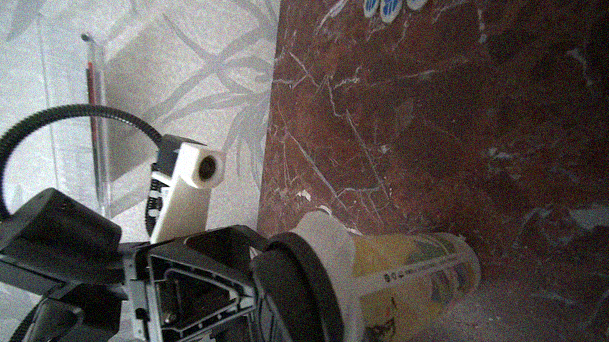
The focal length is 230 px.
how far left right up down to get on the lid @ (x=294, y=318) 0.4 cm left, 0.2 cm up
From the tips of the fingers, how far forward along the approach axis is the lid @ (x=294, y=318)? Approx. 0.6 cm
